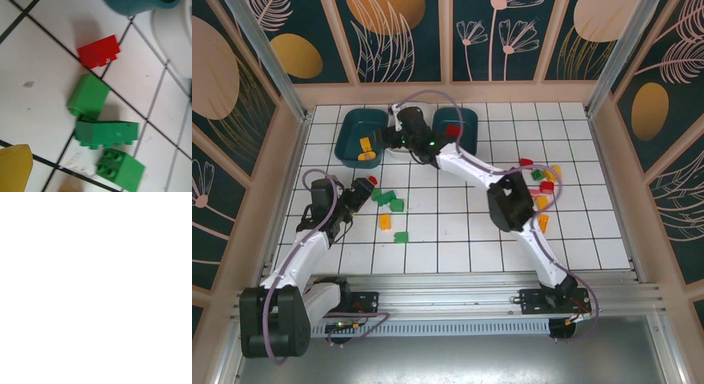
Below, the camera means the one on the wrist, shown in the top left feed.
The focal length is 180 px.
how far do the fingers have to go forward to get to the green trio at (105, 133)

6.7 cm.

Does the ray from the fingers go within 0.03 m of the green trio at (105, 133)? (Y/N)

N.

